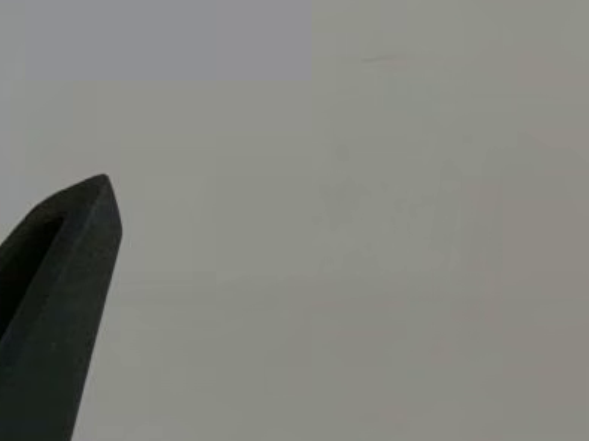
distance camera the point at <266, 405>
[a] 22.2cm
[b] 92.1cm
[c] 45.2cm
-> [a]
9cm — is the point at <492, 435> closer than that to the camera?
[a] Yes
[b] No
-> [b]
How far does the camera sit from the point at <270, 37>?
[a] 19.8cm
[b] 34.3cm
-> [b]
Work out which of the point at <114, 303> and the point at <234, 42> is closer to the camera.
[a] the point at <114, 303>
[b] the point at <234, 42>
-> [a]
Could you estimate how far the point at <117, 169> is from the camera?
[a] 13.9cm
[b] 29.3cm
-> [b]
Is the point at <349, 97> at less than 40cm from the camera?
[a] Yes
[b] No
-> [a]
